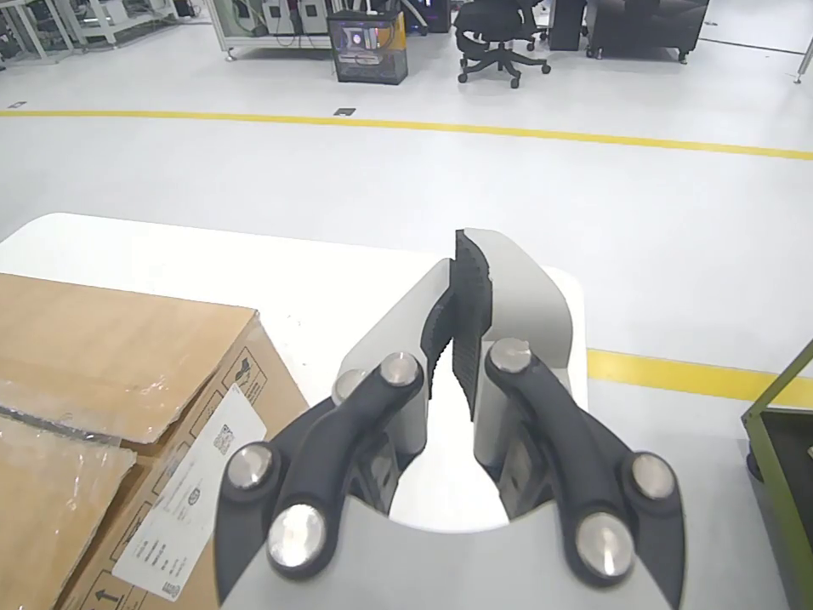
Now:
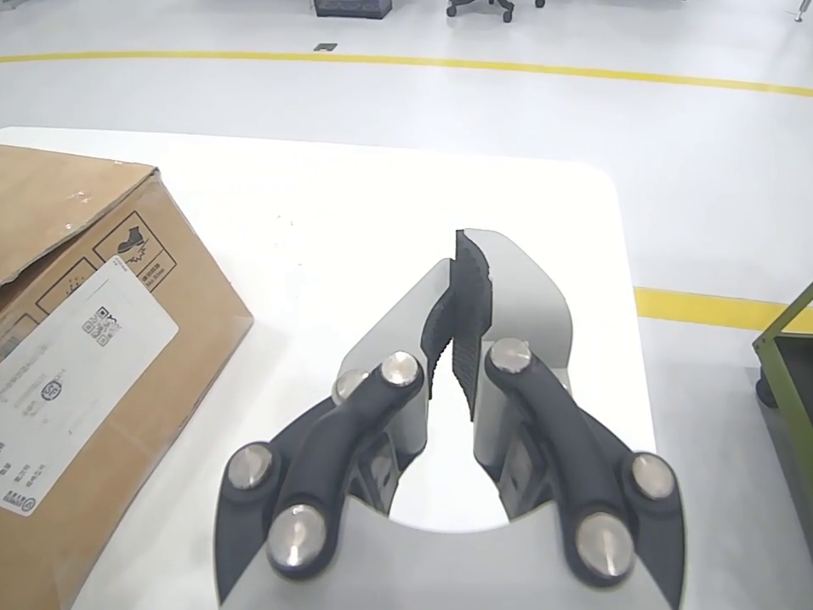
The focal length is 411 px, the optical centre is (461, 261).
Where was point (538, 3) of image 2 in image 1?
[544, 70]
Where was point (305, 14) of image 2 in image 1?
[327, 80]
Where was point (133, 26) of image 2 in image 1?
[168, 87]
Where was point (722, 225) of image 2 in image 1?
[717, 292]
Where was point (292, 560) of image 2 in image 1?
on the gripper
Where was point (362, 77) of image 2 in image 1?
[377, 141]
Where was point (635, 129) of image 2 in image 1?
[634, 194]
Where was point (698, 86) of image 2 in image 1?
[696, 150]
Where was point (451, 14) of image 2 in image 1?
[463, 80]
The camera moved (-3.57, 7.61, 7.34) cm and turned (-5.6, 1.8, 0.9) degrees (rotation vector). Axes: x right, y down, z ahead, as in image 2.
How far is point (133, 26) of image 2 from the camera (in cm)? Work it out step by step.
Same point in image 1: (168, 87)
Lens distortion: too large to triangulate
Estimated depth ≈ 266.2 cm
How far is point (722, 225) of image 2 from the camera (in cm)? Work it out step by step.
Same point in image 1: (717, 292)
Lens distortion: too large to triangulate
Estimated depth ≈ 132.5 cm
